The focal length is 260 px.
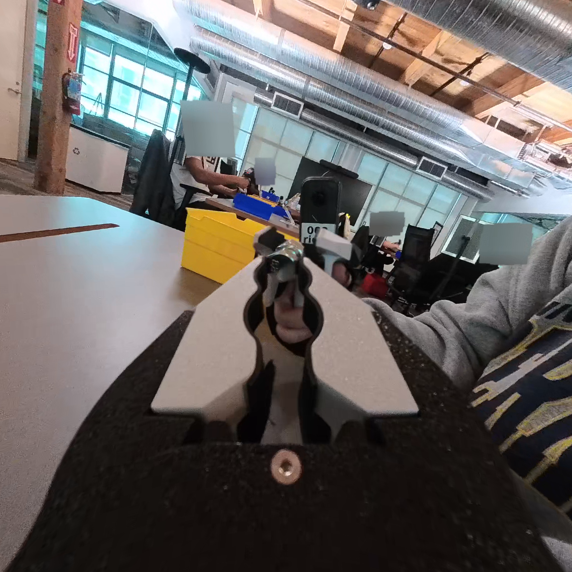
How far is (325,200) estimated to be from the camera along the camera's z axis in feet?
0.948

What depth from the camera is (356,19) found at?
357.2cm

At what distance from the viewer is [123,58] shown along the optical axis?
4.616 meters

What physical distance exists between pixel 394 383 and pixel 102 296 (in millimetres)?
326

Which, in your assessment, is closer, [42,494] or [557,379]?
[42,494]

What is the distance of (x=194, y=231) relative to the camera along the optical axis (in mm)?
434

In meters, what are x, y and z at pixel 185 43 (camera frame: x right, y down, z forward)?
(-1.661, -4.007, 4.290)

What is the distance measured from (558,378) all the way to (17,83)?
18.561 feet

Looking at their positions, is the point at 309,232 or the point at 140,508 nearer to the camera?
the point at 140,508

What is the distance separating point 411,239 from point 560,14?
5.989 ft

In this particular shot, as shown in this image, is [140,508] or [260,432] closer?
[140,508]

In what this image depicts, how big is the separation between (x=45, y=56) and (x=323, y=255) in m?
3.946

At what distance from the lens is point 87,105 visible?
4480 millimetres

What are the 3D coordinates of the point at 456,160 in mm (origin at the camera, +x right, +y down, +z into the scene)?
(3235, -2364, 4960)

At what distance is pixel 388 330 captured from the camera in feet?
0.286

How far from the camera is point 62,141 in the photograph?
277.4 cm

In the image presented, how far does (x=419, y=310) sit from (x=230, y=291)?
367.9cm

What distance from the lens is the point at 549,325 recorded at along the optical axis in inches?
10.57

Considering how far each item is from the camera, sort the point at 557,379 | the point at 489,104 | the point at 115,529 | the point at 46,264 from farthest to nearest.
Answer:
1. the point at 489,104
2. the point at 46,264
3. the point at 557,379
4. the point at 115,529

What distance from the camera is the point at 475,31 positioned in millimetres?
2129

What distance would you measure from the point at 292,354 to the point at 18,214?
49.2 centimetres

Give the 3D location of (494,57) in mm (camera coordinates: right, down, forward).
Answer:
(2571, -2812, 3229)

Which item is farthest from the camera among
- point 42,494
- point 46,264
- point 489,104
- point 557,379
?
point 489,104
